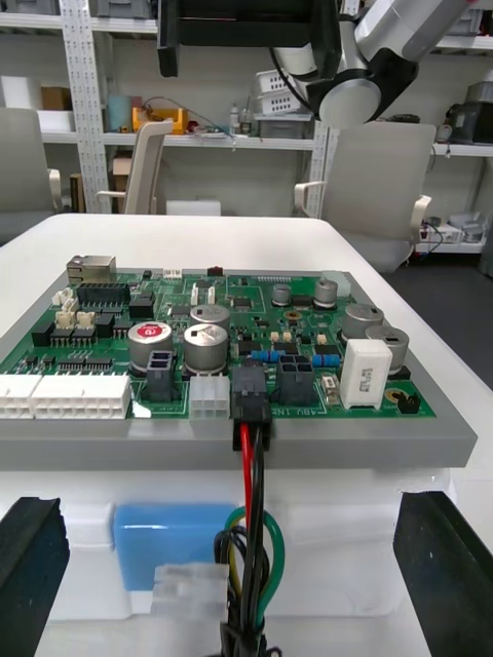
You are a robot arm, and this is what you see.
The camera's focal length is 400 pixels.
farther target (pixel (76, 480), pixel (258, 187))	Pixel (258, 187).
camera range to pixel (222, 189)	3014mm.
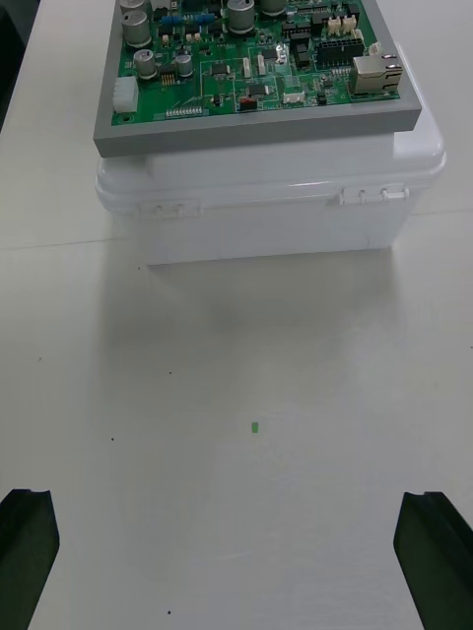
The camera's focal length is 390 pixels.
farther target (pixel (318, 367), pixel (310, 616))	Pixel (318, 367).
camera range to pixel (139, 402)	316mm.
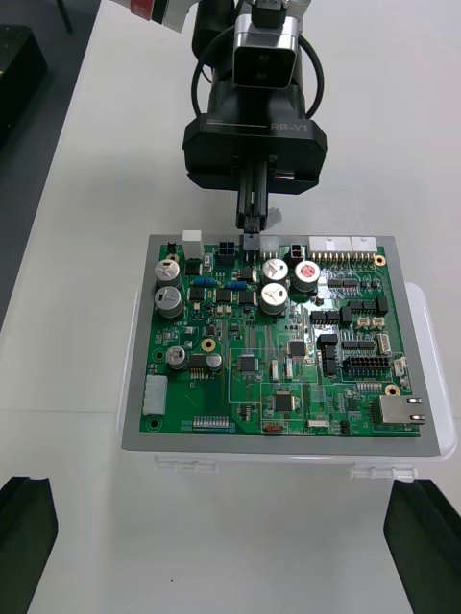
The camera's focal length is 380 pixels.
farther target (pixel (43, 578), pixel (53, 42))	Pixel (53, 42).
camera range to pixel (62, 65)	1877mm.
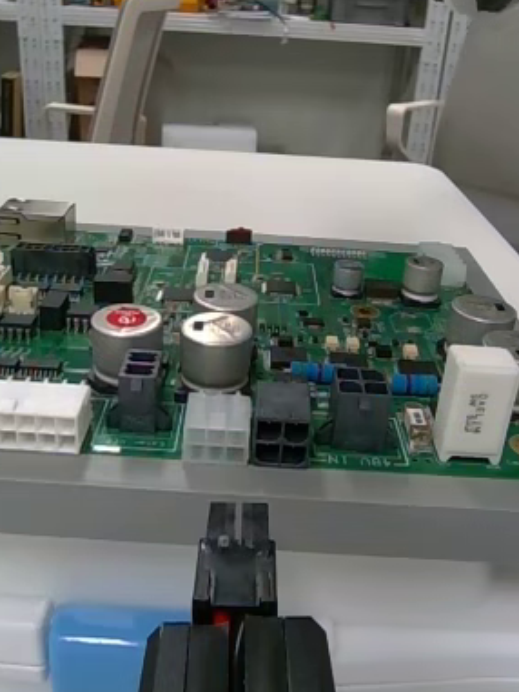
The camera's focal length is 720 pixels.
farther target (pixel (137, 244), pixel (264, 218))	Pixel (264, 218).
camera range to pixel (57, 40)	2601mm.
